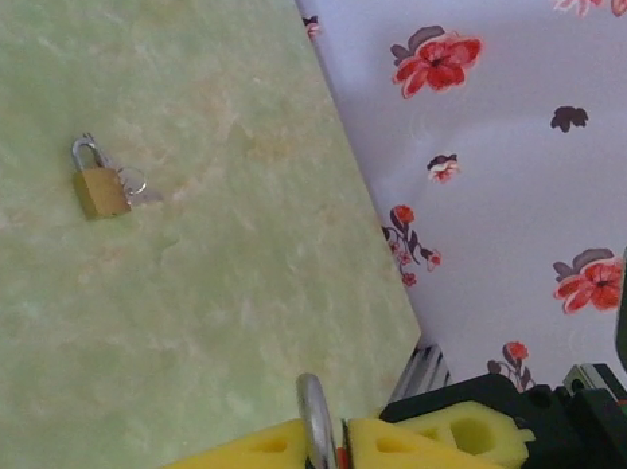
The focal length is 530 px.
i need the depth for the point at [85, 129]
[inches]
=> around 11.3 in
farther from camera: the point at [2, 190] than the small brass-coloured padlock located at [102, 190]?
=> no
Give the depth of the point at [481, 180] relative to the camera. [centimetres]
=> around 70.3 cm
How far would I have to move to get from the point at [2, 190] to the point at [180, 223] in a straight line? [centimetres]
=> around 11.4 cm
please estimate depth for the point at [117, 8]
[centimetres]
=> around 34.7 cm
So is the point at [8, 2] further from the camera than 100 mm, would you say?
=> yes
